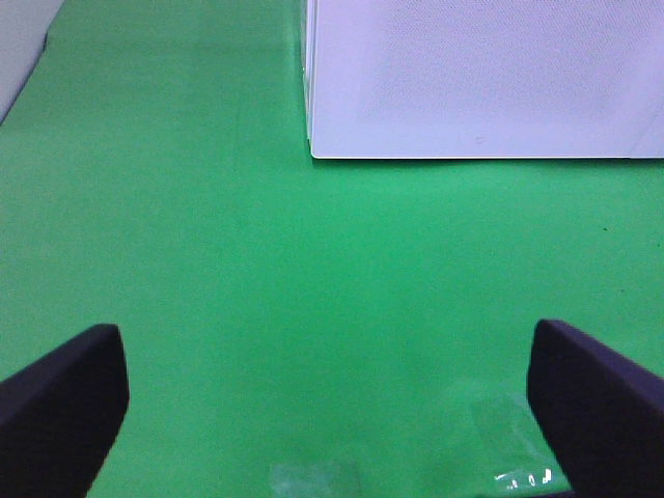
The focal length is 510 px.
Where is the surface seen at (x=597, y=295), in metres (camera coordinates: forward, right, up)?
(0.456, 0.236, -0.061)

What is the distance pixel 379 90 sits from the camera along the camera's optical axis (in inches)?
18.71

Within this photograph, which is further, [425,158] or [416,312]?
[425,158]

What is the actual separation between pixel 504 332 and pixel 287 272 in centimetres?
19.2

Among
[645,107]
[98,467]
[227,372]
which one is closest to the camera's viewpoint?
[98,467]

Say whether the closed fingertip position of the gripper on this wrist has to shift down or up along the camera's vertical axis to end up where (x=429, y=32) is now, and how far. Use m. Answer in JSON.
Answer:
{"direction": "up", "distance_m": 0.195}

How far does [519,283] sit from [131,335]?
13.18 inches

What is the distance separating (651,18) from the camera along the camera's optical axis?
0.43 meters

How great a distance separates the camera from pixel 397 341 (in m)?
0.42

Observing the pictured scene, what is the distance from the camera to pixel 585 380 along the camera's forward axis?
0.325 feet

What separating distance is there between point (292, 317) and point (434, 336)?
0.390 feet

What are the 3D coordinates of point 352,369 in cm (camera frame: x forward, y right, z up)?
(40.2, 1.7, -11.2)

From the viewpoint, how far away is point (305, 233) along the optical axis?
1.608 ft

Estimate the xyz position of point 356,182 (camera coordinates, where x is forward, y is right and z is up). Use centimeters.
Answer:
(53.8, 2.8, 4.7)

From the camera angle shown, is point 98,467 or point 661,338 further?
point 661,338

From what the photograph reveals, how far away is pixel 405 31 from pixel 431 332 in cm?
25.3

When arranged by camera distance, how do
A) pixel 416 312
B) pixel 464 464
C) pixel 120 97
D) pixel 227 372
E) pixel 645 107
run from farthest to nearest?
pixel 120 97 → pixel 645 107 → pixel 416 312 → pixel 227 372 → pixel 464 464

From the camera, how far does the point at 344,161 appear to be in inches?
22.02

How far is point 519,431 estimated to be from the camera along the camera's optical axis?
37.6 cm

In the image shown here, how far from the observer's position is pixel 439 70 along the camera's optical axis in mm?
462

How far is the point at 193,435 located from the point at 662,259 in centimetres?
44.0

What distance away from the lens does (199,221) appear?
496mm

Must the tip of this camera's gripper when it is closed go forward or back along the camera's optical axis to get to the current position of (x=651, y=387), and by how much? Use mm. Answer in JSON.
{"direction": "back", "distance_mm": 33}

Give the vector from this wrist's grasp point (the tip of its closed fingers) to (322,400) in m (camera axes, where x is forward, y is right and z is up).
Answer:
(0.265, -0.006, -0.099)

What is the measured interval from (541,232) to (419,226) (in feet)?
0.39

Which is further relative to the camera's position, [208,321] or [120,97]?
[120,97]

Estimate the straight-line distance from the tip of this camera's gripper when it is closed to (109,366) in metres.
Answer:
0.05
